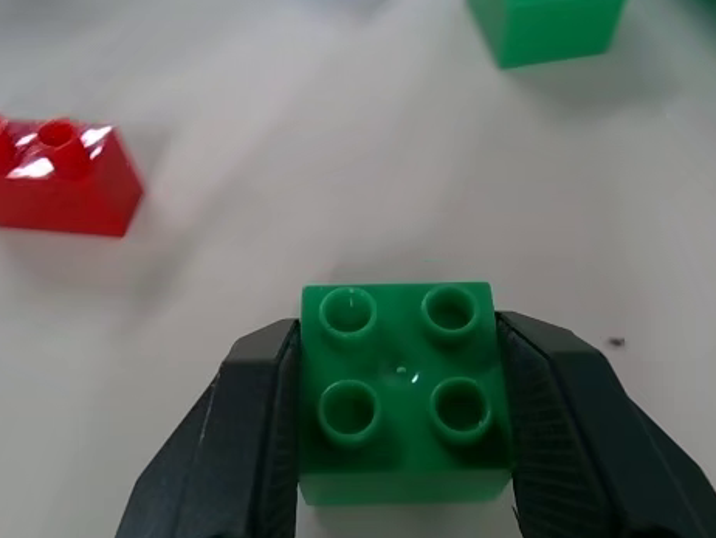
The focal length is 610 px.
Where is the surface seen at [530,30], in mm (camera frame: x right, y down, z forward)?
(46, -64, 164)

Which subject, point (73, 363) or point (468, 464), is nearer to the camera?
point (468, 464)

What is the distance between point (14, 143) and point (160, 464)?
0.099m

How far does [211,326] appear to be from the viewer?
0.427 ft

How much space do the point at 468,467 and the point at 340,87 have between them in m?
0.117

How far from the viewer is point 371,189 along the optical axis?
14.8 cm

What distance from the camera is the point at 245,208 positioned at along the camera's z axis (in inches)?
5.81

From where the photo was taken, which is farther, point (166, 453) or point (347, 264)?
point (347, 264)

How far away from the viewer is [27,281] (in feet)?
0.465

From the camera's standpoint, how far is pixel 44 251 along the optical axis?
0.479 feet

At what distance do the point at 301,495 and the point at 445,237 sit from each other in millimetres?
65

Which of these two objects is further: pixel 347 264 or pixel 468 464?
pixel 347 264

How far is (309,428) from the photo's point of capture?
89 millimetres

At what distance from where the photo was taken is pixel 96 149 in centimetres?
13.0

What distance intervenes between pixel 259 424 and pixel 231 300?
6.9 cm

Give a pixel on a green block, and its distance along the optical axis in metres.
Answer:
[403,394], 0.091 metres

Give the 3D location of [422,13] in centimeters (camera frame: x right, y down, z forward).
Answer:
(1.9, -7.8, 18.8)

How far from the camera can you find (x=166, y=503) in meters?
0.061
